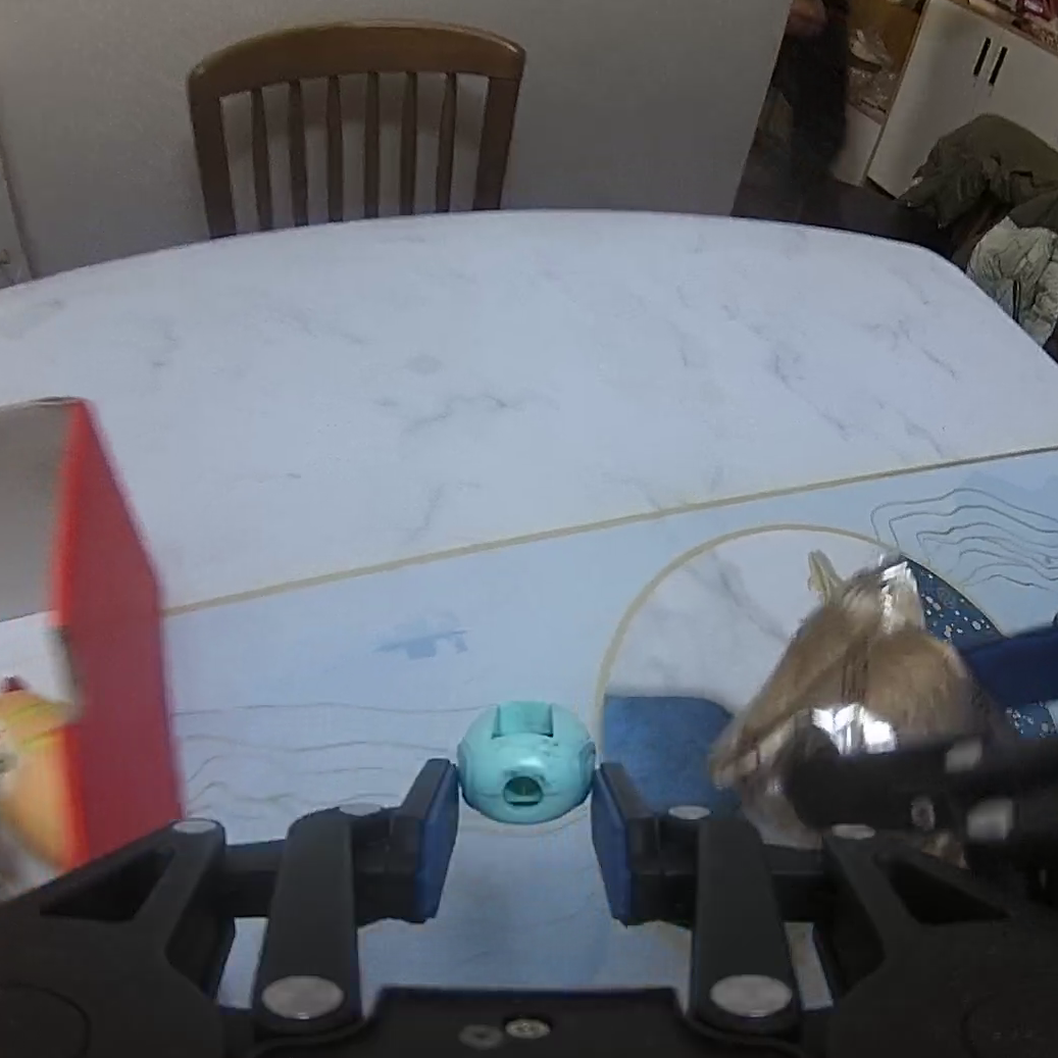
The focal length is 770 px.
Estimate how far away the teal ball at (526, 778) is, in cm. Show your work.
True size ≈ 2.3 cm
Edges: (526, 701), (526, 825)
Size in pixels = 825 - 701 = 124 px
Depth = focal length · true size / size in pixels = 770 · 2.3 / 124 = 14.3 cm
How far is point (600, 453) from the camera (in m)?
0.36
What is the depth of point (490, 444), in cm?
35.4
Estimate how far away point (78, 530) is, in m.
0.18
